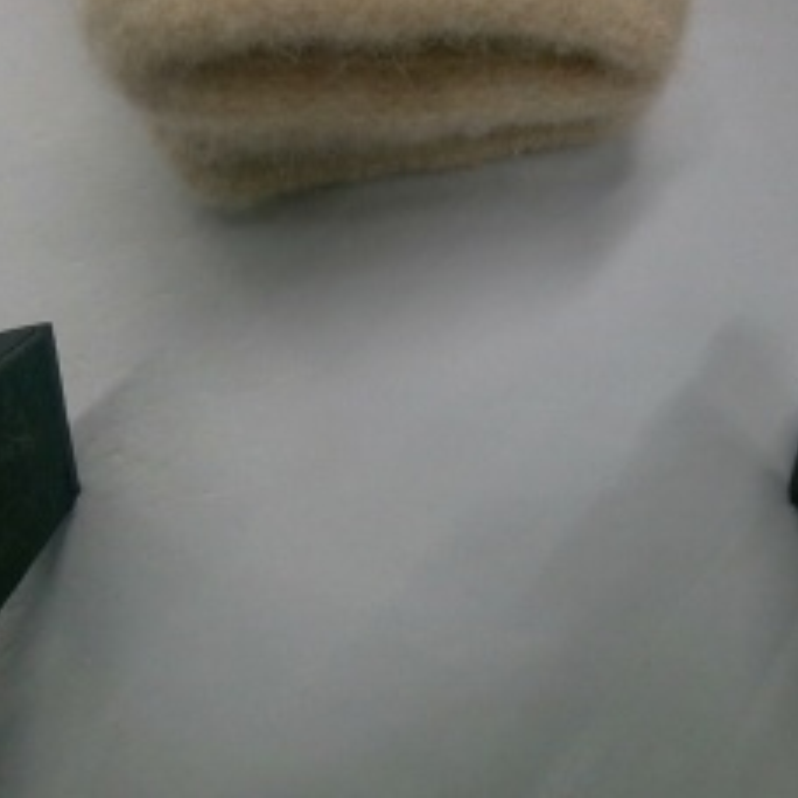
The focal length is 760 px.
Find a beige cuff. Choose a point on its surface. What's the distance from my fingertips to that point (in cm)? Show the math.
Where the fingertips would meet: at (418, 345), depth: about 10.8 cm
Beige cuff: at (386, 64), depth: about 8.8 cm
Ahead = object depth - fingertip depth = 8.8 - 10.8 = -2.0 cm
Right of the fingertips: about -0.5 cm
Down from the fingertips: about -3.2 cm
Straight-line distance = sqrt(ahead^2 + right^2 + down^2) = sqrt((-2.0)^2 + (-0.5)^2 + (-3.2)^2) = 3.8 cm
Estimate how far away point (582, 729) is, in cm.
8.8
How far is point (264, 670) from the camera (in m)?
0.089
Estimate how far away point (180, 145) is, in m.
0.095
